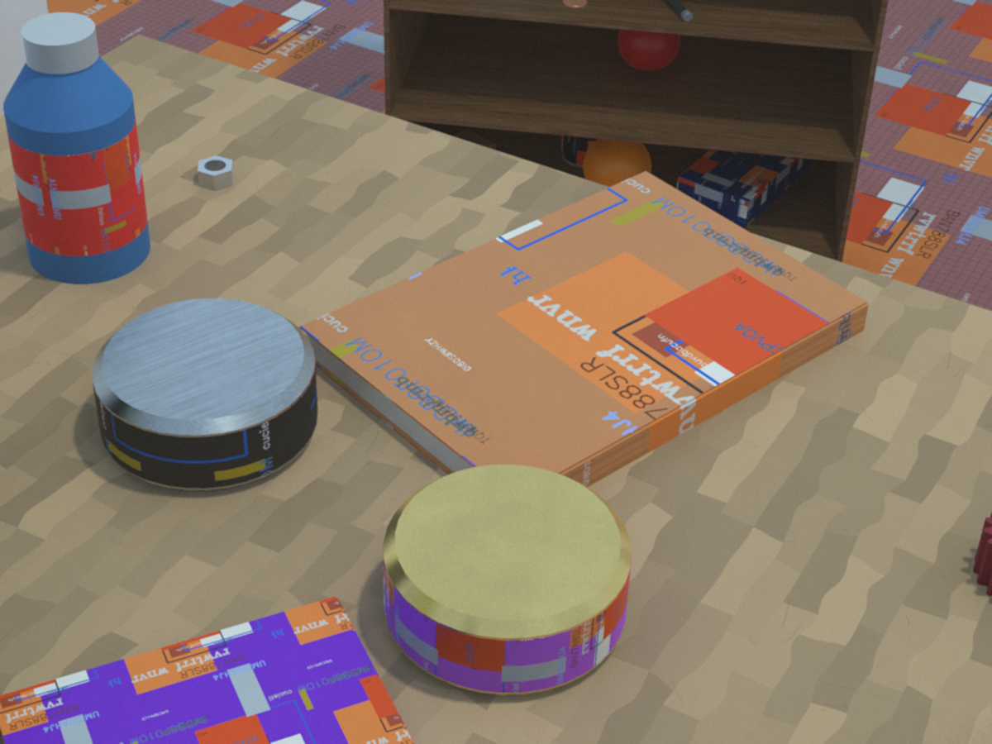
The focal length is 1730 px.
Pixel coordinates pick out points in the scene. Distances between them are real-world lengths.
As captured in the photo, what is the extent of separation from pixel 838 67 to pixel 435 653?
1604 millimetres

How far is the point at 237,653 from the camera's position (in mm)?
581

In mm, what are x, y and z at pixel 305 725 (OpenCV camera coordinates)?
(-61, 113, 557)

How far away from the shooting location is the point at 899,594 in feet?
2.044

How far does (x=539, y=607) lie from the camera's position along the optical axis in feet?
1.854

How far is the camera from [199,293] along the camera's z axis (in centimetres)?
76.0

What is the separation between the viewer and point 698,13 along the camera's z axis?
1.855 meters

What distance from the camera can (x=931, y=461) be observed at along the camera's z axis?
0.682 metres

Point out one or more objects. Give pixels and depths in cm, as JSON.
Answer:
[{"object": "bottle", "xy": [75, 155], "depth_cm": 72.3}, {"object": "nut", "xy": [215, 173], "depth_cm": 82.2}]

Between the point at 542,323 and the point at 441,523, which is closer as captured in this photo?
the point at 441,523

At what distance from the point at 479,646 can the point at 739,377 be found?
7.57 inches

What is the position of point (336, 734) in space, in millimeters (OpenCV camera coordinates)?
(-51, 116, 554)

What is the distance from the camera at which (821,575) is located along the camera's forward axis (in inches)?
24.79

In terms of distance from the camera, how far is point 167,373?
2.157 feet

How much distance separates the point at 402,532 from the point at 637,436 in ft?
0.398

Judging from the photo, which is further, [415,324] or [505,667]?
[415,324]

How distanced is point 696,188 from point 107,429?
1.443 m
